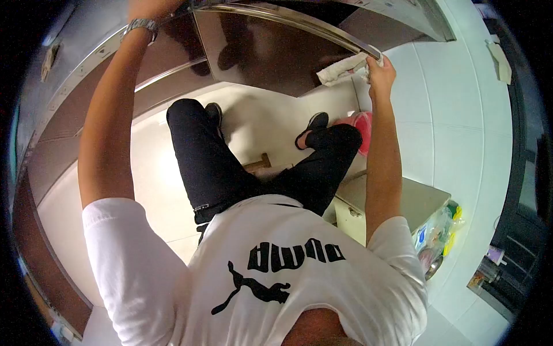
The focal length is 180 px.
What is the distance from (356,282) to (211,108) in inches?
38.23

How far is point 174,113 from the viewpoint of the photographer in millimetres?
422

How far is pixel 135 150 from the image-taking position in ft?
3.471

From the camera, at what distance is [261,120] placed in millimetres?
1005

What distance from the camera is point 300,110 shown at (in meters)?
1.033

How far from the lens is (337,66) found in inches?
15.45

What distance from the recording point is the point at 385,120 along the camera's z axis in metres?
0.331

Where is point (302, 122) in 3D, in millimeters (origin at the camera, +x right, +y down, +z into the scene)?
(146, -348, 1043)

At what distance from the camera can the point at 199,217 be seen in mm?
465

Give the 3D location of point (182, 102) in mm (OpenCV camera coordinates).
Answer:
(-279, -226, 427)

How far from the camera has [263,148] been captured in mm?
1016

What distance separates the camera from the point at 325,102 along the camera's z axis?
104.0cm

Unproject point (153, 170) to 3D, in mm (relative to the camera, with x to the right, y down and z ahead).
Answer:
(-898, -68, 1046)

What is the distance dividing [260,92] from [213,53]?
393mm
